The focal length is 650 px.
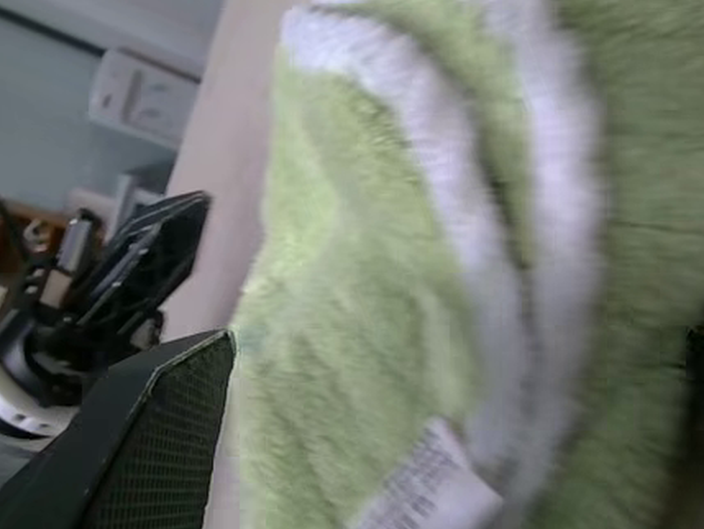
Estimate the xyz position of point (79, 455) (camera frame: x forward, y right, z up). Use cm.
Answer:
(6.3, -2.6, -1.9)

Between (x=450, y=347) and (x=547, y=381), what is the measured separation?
0.050 feet

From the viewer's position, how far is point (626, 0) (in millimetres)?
80

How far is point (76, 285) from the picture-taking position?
257mm

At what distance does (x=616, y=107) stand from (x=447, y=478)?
5.4 cm

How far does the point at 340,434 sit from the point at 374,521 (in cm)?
2.3

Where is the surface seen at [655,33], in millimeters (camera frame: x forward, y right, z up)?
(79, 37, 28)

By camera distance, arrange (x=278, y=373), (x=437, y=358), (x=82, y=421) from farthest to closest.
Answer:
(x=278, y=373)
(x=437, y=358)
(x=82, y=421)

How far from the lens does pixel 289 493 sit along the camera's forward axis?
0.120m

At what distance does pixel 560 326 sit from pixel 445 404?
0.068ft

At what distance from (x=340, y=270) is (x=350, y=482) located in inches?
1.48

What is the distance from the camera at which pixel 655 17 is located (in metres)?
0.079

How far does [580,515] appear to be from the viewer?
8.2 cm

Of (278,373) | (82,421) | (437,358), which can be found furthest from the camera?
(278,373)

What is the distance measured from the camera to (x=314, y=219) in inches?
5.20

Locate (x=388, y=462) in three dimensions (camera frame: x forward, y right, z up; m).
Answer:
(0.100, 0.006, -0.031)

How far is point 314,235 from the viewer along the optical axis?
13.2 cm

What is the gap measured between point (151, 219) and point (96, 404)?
0.597ft

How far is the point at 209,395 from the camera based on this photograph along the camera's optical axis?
90mm

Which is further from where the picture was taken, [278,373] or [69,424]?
[278,373]

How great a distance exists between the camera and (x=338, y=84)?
10.8cm

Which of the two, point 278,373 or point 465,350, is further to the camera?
point 278,373

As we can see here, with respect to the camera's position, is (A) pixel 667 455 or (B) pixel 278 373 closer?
(A) pixel 667 455
